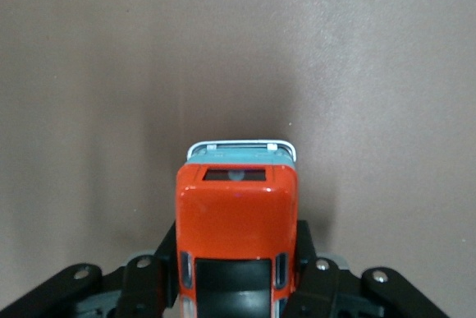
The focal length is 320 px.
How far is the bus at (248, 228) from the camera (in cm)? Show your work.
True size ≈ 4.5 cm
Opposite edges: (176, 228), (296, 228)
Apparent size = 296 - 176 = 120 px
Depth = focal length * true size / apparent size = 320 * 4.5 / 120 = 12.0 cm
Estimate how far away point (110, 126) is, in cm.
16.3
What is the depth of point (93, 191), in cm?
16.9
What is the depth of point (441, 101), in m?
0.162
